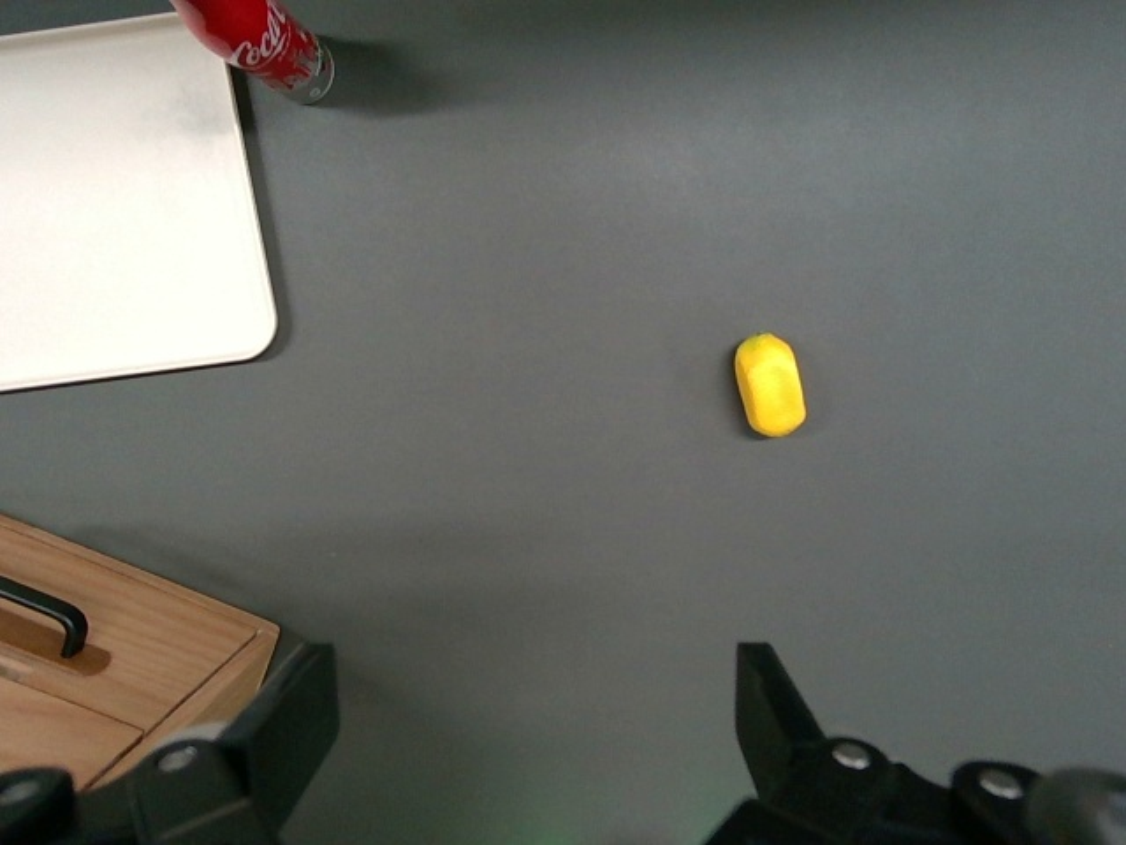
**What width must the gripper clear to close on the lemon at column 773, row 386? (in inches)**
1.9in

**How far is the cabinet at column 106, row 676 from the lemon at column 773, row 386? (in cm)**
52.7cm

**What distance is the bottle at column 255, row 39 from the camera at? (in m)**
0.414m

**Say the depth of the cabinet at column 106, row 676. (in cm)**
47.6cm

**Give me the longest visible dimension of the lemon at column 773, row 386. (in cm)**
8.3cm

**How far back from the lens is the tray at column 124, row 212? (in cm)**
54.4cm

